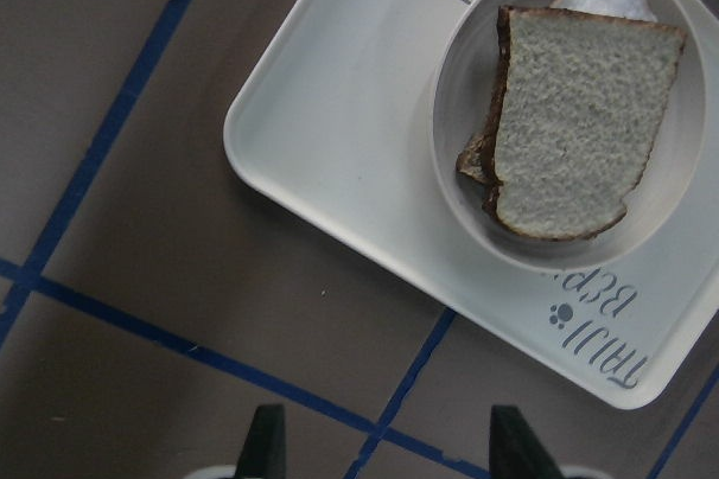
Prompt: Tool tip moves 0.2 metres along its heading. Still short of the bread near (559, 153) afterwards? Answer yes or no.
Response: No

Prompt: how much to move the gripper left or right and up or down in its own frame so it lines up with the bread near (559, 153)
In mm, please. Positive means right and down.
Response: [109, -88]

